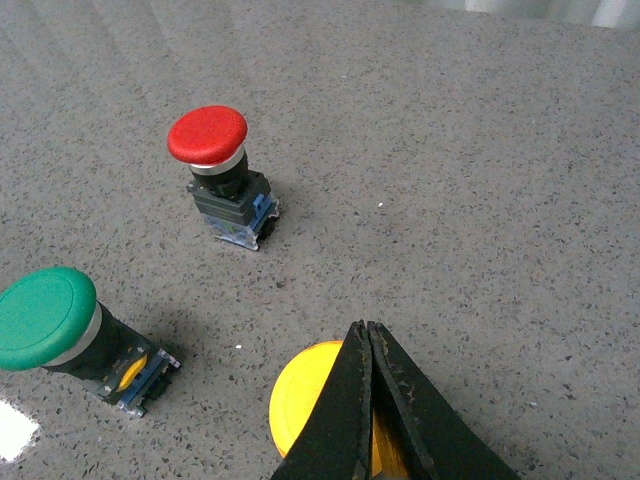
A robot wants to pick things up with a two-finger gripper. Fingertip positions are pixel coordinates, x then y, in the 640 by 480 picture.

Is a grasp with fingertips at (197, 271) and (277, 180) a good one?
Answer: No

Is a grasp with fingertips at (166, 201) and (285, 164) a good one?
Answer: Yes

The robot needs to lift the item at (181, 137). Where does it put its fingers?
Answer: [[167, 193], [276, 153]]

